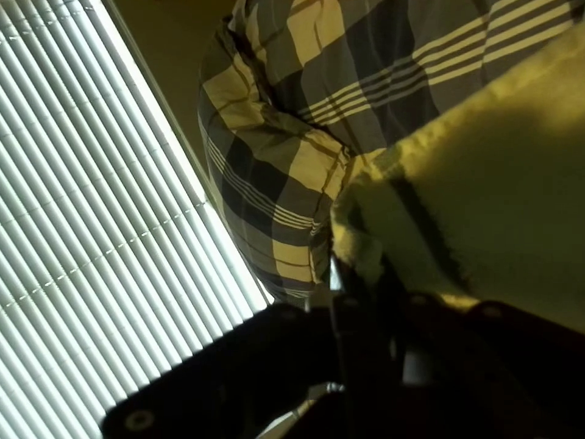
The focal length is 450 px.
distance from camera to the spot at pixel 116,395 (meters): 1.56
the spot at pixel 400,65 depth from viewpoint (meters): 0.46
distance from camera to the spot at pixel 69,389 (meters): 1.51
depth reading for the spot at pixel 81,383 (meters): 1.52
